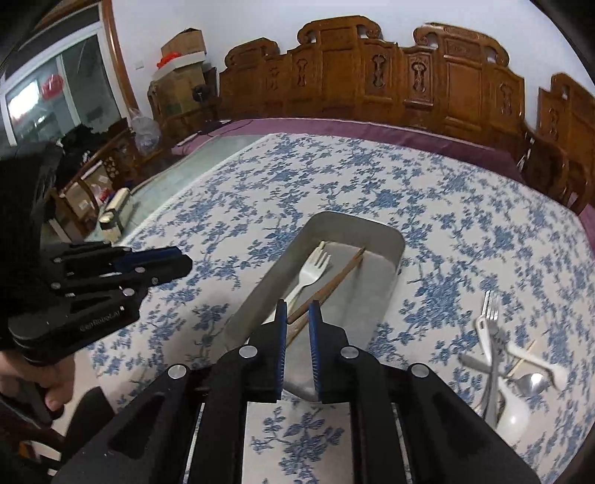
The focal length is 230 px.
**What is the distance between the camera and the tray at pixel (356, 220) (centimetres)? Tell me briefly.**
In camera coordinates, the tray at pixel (356, 220) has a depth of 27.6 cm.

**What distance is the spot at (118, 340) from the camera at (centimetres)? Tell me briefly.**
The estimated depth of the spot at (118, 340) from the camera is 25.7 cm.

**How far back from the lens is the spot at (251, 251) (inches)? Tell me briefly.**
The spot at (251, 251) appears at a camera distance of 13.4 in.

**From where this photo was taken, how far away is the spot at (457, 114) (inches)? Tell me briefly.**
The depth of the spot at (457, 114) is 30.3 in.

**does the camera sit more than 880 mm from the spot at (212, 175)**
no

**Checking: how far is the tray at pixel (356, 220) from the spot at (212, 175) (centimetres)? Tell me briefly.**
Between the tray at pixel (356, 220) and the spot at (212, 175), the distance is 45.2 cm.

